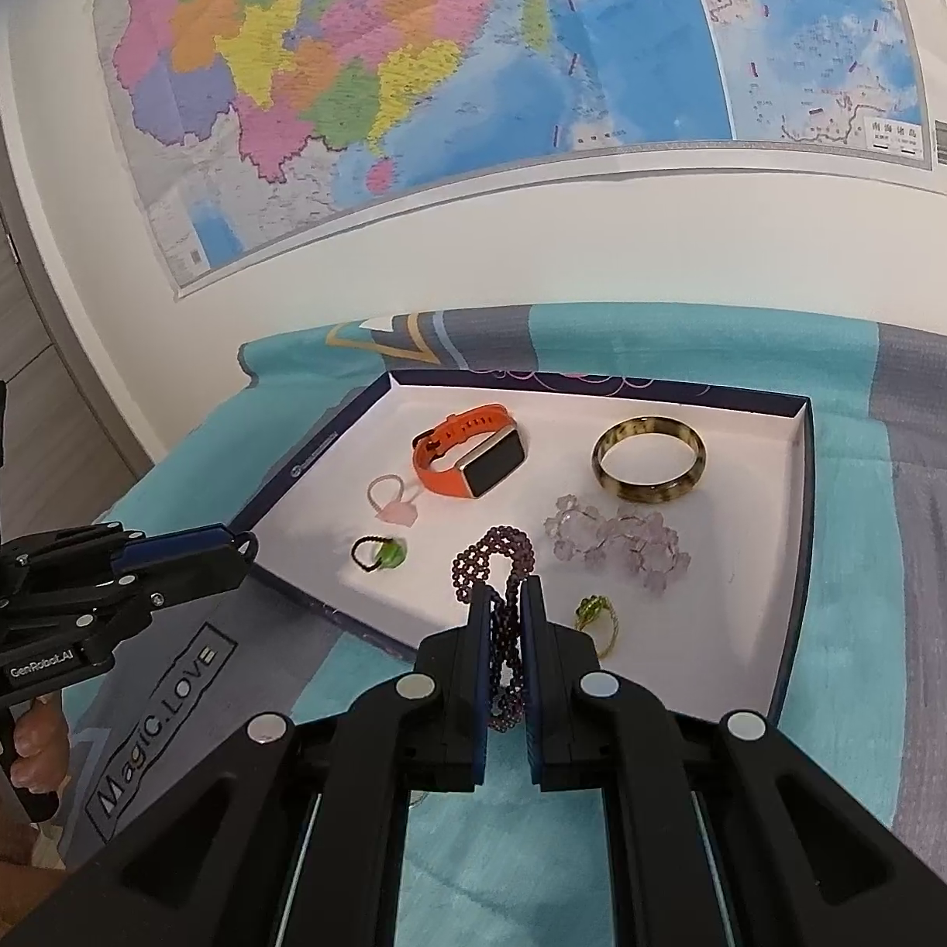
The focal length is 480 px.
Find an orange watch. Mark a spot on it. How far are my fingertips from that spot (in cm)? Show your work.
Where the fingertips would meet: at (505, 607), depth ≈ 12.9 cm
Orange watch: at (499, 455), depth ≈ 26.1 cm
Forward = object depth − fingertip depth = 26.1 − 12.9 = 13.2 cm
Right of the fingertips ≈ -0.2 cm
Down from the fingertips ≈ -4.8 cm
Total distance = √(forward² + right² + down²) = √(13.2² + (-0.2)² + (-4.8)²) = 14.0 cm
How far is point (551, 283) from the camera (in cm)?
33.8
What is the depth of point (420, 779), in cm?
6.5
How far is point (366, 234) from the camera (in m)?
0.38
